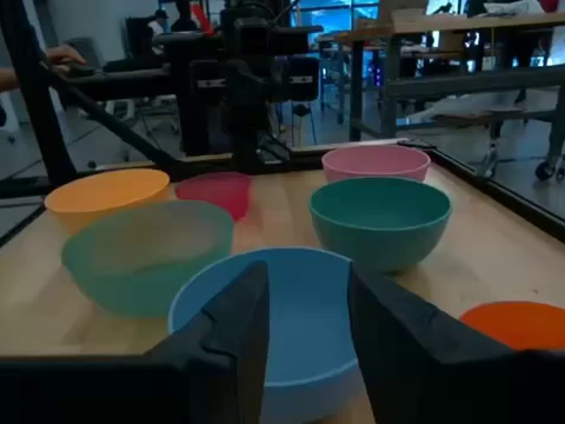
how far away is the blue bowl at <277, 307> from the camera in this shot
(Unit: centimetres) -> That's 32.4 centimetres.
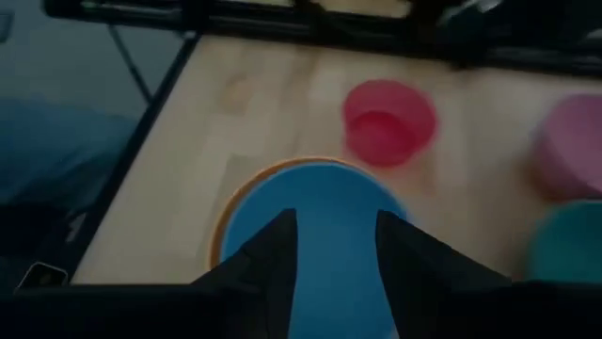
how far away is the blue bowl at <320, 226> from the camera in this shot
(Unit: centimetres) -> That's 28.7 centimetres.
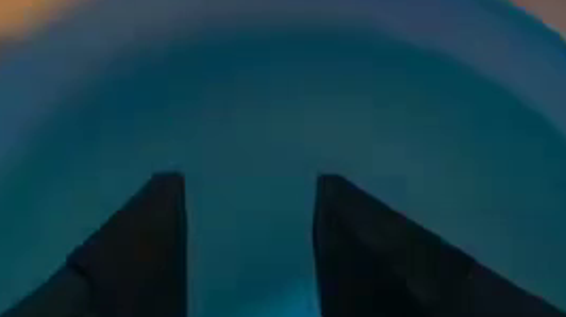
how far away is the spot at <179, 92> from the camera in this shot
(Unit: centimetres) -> That's 17.4 centimetres.
